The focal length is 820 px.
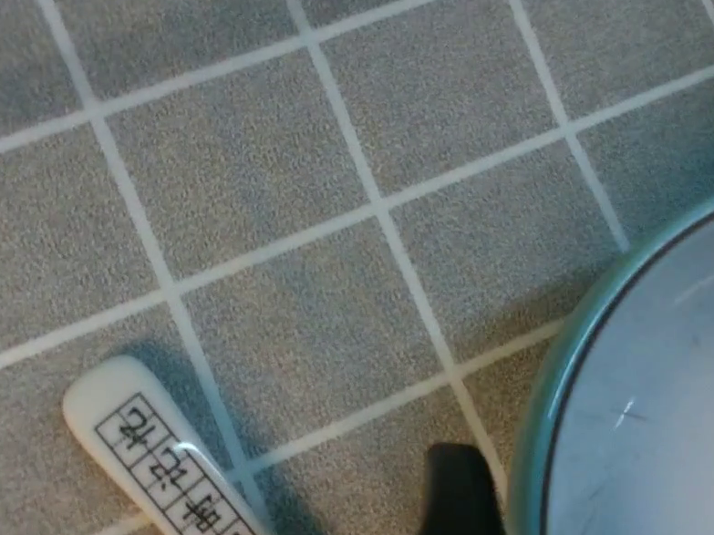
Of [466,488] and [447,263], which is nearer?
[466,488]

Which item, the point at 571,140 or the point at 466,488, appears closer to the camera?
the point at 466,488

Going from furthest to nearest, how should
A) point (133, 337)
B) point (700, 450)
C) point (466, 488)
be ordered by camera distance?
1. point (700, 450)
2. point (133, 337)
3. point (466, 488)

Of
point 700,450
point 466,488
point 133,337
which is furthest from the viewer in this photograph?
point 700,450

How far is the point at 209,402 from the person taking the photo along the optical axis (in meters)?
0.155

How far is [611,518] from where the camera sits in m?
0.167

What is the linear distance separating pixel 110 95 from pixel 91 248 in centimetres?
3.1

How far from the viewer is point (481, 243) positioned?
173 mm

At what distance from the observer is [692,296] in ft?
0.571

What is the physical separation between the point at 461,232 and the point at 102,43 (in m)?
0.082

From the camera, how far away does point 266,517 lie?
0.504 ft

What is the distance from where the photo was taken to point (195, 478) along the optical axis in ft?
0.481

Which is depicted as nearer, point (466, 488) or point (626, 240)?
point (466, 488)

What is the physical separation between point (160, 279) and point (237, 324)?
17 mm

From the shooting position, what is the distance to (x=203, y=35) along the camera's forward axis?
0.168 metres

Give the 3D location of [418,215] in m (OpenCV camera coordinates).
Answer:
(0.013, -0.011, 0.171)

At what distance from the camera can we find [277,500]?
0.155m

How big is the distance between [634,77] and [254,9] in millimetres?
85

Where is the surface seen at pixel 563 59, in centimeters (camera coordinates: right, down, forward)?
(4.5, -4.5, 18.5)

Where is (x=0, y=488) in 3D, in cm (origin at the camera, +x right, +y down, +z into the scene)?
(-6.4, 3.9, 14.4)

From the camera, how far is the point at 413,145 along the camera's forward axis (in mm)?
174

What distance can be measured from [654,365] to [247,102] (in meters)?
0.100
